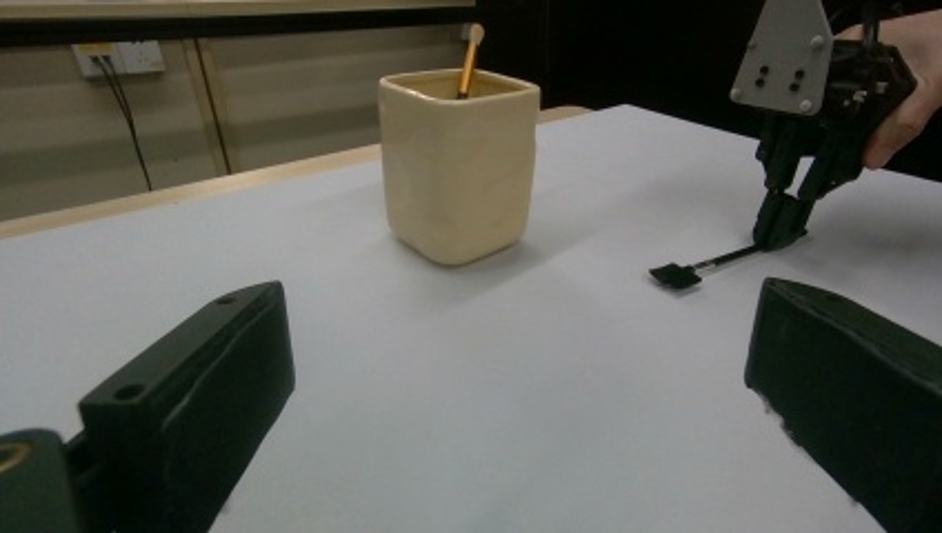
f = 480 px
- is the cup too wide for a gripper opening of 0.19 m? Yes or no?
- No
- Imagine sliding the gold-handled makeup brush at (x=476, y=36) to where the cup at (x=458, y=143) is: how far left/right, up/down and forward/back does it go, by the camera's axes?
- Left: 0.011 m, then down: 0.090 m, then back: 0.063 m
